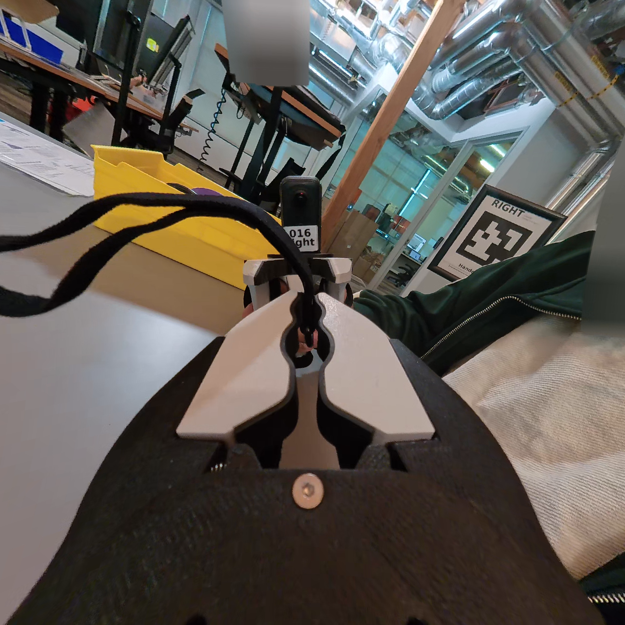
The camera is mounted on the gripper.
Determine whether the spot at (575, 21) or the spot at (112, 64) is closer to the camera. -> The spot at (112, 64)
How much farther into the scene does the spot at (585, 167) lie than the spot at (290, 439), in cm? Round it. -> ~207 cm
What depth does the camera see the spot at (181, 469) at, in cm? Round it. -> ~6 cm
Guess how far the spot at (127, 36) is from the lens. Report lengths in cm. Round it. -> ~91 cm
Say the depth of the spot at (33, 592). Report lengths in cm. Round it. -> ~4 cm
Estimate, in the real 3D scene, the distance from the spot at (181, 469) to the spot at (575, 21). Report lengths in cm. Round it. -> ~303 cm
